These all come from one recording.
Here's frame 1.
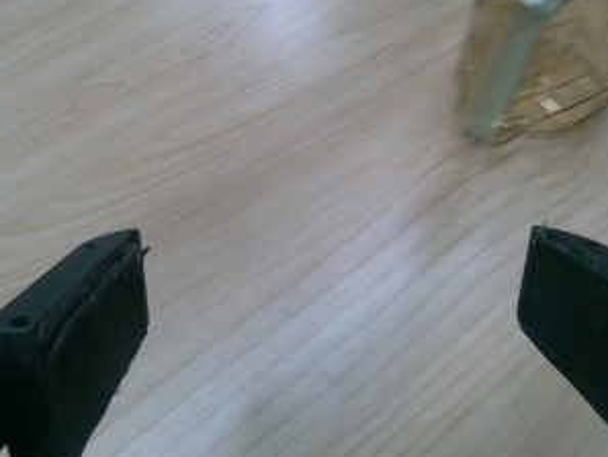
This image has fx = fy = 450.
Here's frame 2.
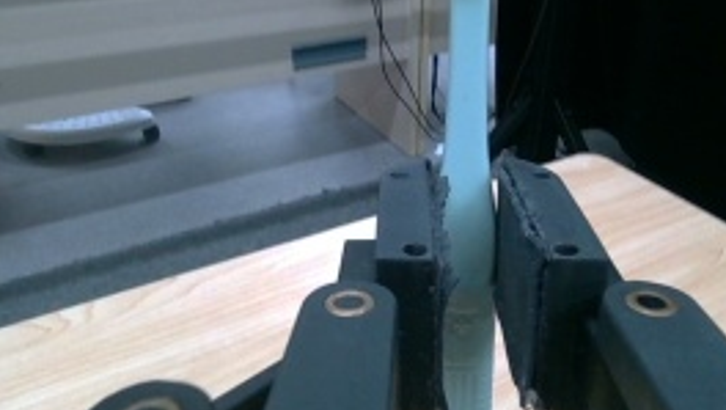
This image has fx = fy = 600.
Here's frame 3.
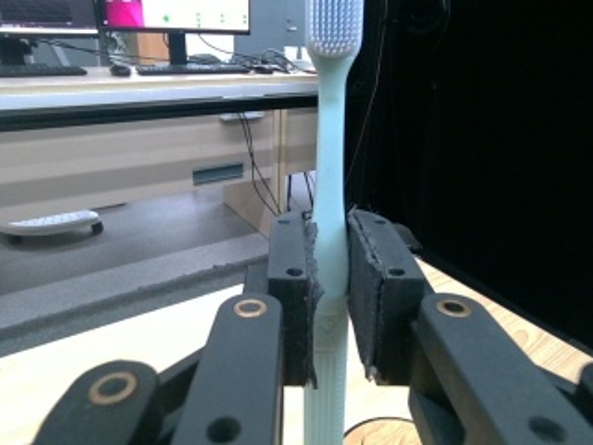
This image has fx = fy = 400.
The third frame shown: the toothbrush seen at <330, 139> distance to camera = 0.100 m
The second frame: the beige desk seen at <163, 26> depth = 1.330 m
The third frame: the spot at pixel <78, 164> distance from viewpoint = 1.273 m
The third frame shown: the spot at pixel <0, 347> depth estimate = 1.155 m
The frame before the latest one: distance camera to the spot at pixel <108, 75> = 1.335 m
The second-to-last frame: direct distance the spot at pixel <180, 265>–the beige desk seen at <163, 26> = 0.533 m
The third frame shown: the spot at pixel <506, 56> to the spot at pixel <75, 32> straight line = 1.443 m
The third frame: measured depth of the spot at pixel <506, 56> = 1.142 m
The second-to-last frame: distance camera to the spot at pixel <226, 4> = 1.364 m
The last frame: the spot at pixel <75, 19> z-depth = 1.414 m
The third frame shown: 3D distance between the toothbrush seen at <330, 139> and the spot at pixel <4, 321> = 1.524 m
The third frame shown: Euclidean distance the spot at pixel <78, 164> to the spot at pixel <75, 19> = 0.567 m
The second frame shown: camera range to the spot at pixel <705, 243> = 0.471 m
